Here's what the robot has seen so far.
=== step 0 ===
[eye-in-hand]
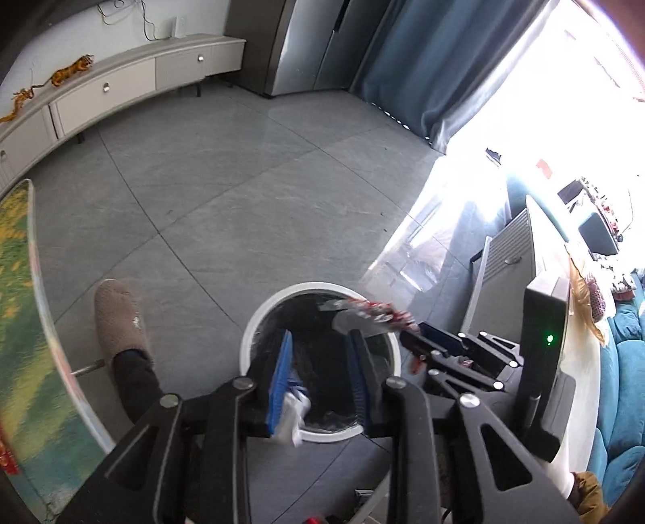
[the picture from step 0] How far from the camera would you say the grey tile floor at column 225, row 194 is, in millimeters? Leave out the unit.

780

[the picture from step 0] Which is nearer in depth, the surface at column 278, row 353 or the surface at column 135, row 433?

surface at column 135, row 433

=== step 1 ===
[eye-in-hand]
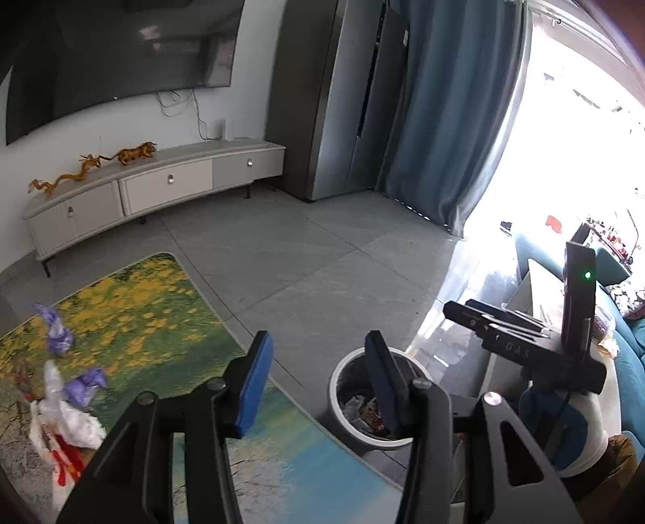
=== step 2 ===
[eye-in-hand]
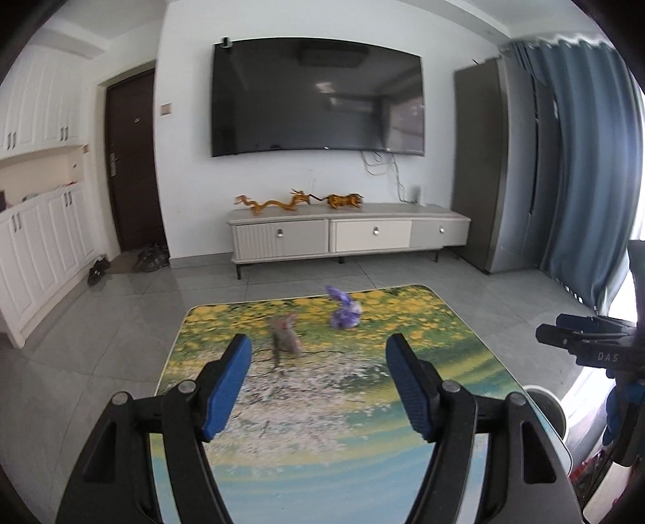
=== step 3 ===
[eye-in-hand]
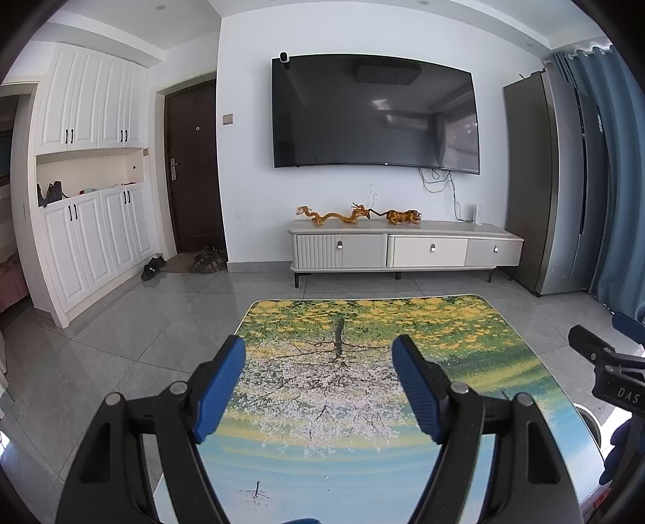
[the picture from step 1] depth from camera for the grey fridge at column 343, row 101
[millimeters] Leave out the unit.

1361

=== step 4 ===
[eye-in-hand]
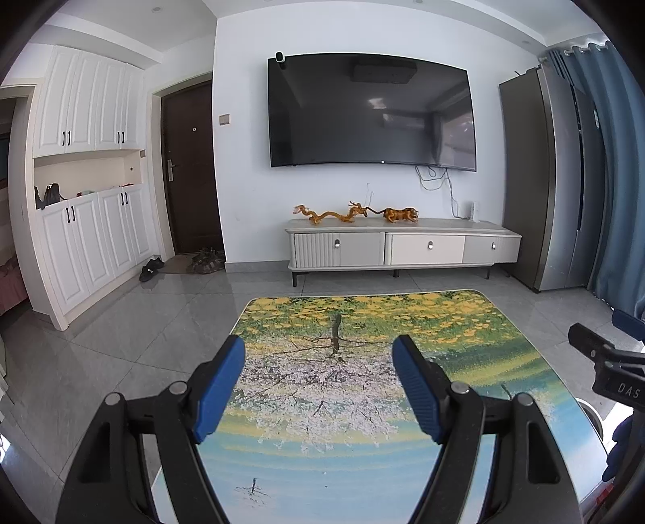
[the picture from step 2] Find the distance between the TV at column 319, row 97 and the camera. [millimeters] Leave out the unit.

1368

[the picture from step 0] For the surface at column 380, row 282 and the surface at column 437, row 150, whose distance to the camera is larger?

surface at column 437, row 150

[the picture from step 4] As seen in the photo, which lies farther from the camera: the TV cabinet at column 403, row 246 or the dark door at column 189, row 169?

dark door

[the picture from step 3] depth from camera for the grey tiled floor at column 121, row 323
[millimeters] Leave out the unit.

1276

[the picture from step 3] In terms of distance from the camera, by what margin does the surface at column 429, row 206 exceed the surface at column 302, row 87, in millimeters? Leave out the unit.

346

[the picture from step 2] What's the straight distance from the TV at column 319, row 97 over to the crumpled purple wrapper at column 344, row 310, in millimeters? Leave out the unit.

1547

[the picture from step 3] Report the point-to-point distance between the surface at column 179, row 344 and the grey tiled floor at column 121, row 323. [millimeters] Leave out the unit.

635

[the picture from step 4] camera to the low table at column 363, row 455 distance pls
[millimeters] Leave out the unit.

221

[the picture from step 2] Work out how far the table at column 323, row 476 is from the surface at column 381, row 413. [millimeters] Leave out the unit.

122

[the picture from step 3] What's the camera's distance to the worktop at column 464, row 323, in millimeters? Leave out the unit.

458

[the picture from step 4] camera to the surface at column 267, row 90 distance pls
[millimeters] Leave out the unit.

1388

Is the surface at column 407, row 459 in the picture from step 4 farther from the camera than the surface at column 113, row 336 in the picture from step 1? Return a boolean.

False

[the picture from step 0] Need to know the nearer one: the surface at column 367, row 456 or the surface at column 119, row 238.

surface at column 367, row 456

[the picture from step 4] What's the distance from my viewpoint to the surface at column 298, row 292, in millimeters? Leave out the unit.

1617

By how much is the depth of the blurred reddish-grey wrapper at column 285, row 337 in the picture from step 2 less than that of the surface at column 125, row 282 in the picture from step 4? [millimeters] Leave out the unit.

1485

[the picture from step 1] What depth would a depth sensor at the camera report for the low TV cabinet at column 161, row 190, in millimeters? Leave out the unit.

1153

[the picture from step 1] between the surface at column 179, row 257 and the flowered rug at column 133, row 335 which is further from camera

surface at column 179, row 257

